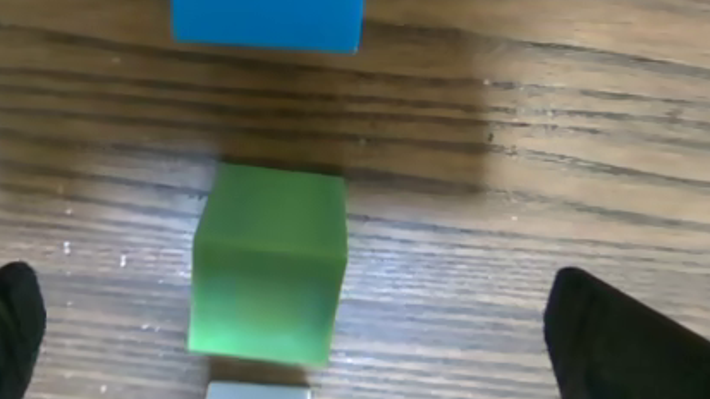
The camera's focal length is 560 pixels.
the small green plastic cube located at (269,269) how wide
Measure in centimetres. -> Around 2.5 centimetres
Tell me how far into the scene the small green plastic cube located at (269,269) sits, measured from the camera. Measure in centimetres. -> Around 9.4 centimetres
